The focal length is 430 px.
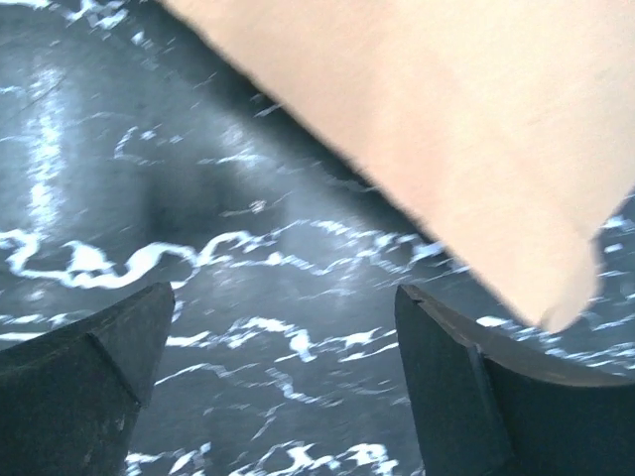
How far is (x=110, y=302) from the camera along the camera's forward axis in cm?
22.1

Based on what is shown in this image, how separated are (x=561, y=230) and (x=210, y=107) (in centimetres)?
19.4

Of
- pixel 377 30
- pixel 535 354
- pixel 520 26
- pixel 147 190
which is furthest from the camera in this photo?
pixel 147 190

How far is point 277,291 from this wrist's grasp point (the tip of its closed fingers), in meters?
0.103

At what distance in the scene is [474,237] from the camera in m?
0.213

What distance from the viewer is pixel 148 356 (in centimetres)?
12.6

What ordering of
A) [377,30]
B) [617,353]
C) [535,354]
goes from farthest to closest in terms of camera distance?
[617,353] > [377,30] > [535,354]

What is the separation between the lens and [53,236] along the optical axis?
20.5 centimetres

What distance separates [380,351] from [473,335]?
0.647 feet

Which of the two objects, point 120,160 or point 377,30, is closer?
point 377,30

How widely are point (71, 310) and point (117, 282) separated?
1.05 inches

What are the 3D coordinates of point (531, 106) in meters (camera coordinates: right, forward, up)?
(0.100, 0.205, 0.062)

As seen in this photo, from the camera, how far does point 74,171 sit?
0.202 meters

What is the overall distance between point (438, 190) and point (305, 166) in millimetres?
77

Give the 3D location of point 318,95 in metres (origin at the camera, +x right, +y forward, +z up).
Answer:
(0.000, 0.170, 0.056)

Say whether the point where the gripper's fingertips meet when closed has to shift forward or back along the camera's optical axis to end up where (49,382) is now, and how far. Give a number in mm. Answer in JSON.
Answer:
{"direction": "back", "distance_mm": 73}

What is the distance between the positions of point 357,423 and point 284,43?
0.243 m

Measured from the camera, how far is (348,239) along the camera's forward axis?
25.9 cm

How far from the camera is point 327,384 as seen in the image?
27.8cm

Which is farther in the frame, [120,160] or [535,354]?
[120,160]

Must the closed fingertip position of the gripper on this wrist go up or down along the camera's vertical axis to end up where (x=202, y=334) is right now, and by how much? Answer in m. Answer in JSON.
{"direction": "down", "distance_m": 0.036}

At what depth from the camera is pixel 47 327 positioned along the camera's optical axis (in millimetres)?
213

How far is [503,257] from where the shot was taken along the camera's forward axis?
0.223 metres

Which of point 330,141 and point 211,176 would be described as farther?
point 211,176

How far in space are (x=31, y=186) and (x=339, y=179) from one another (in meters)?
0.156

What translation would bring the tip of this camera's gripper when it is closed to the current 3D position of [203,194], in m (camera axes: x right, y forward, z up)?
(-0.047, 0.076, 0.042)

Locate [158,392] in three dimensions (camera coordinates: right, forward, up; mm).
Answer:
(-91, 241, -88)
